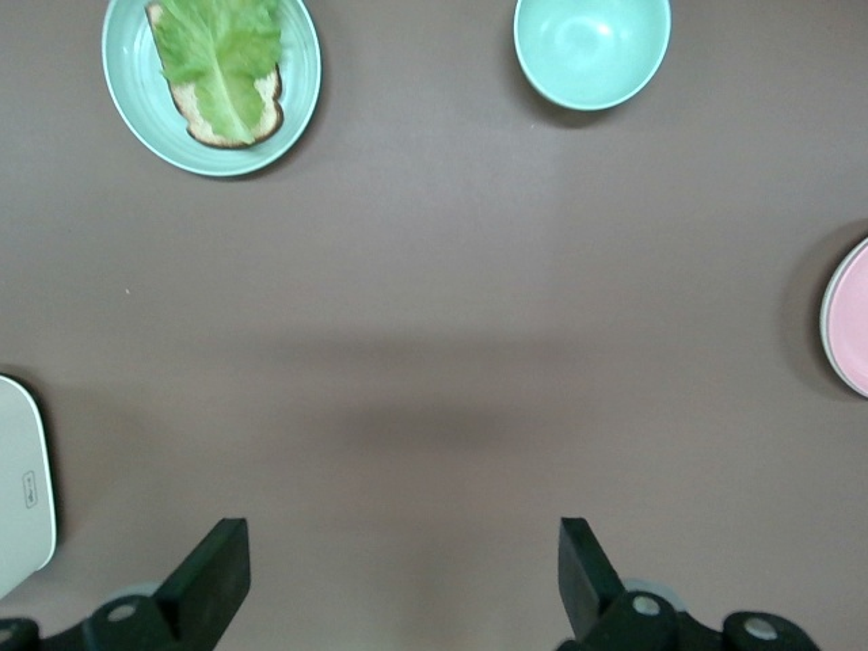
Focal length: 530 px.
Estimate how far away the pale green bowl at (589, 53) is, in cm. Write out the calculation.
True size ~ 12.6 cm
Opposite edges: (517, 55), (663, 55)
Size in pixels = 663 - 517 = 146 px
Depth = focal length * true size / size in pixels = 530 * 12.6 / 146 = 45.7 cm
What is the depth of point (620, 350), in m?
0.55
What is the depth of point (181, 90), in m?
0.49
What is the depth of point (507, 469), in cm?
57.9
